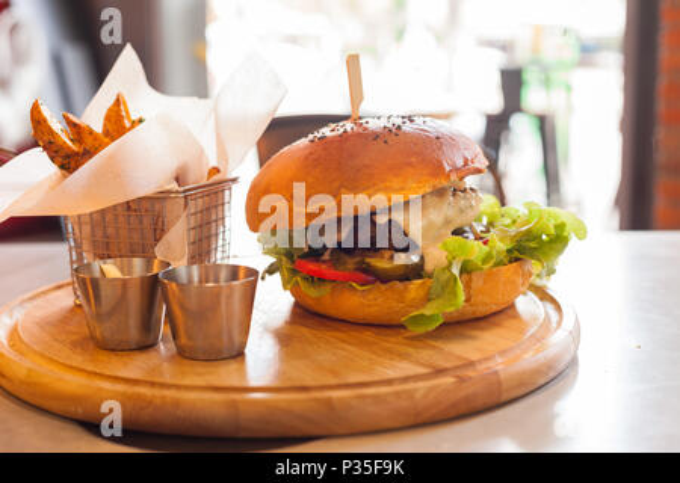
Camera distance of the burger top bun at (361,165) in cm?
52.6 cm or so.
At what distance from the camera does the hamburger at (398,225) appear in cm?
Depth: 53.7 cm.
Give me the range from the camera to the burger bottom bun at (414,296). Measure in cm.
It's roughly 51.3 cm from the lens.
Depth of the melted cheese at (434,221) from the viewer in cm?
About 53.6 cm.
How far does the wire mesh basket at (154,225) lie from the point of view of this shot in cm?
53.5 cm, roughly.
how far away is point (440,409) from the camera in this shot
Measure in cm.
That's 44.1 cm.
